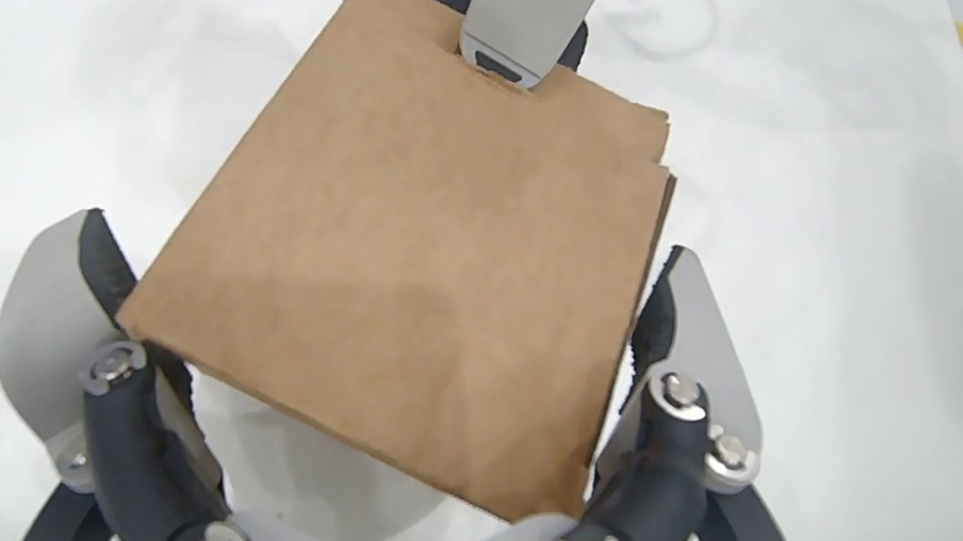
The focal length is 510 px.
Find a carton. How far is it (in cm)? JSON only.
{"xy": [415, 251], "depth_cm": 9.1}
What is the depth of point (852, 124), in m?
0.252
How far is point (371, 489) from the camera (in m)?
0.148
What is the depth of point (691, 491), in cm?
6.9
